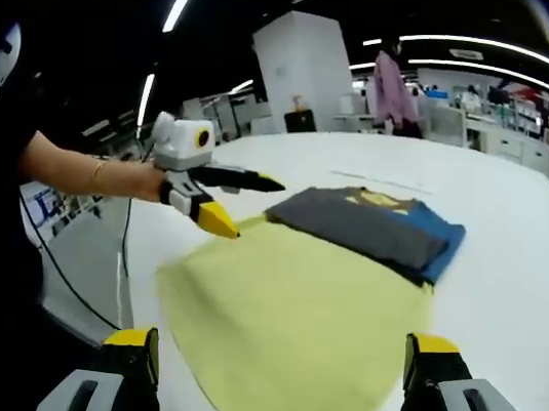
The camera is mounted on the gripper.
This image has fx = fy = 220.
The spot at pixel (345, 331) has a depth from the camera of 173 millimeters.
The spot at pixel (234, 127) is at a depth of 5247 millimeters.
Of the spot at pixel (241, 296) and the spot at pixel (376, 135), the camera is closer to the spot at pixel (241, 296).
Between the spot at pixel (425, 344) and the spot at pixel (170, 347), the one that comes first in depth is the spot at pixel (425, 344).
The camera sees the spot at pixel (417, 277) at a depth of 202 millimeters.
